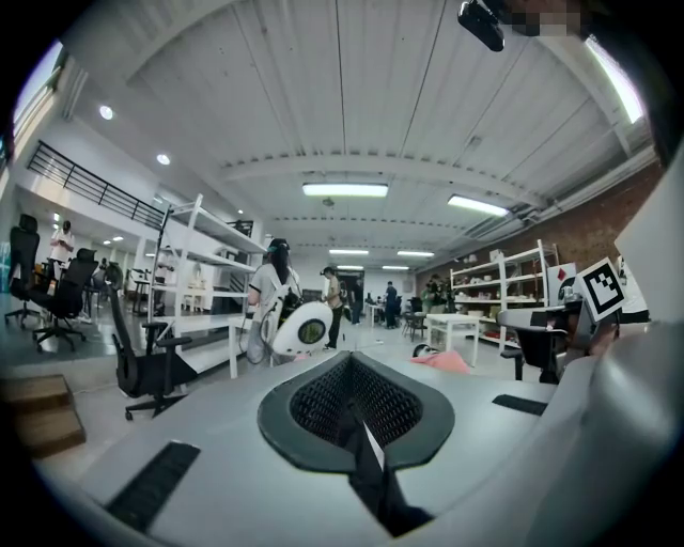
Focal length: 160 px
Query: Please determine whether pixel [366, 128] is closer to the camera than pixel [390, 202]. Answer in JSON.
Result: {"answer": true}
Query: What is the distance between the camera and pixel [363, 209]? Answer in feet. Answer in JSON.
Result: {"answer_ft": 10.8}
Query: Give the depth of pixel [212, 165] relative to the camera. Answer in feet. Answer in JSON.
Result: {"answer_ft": 5.7}
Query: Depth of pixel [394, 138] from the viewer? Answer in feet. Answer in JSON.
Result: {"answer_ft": 5.1}
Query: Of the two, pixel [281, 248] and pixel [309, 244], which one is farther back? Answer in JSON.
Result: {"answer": "pixel [309, 244]"}
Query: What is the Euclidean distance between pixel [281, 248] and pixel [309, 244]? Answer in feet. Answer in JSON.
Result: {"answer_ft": 13.9}
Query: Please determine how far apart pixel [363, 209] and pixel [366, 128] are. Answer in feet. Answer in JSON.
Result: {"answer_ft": 6.1}
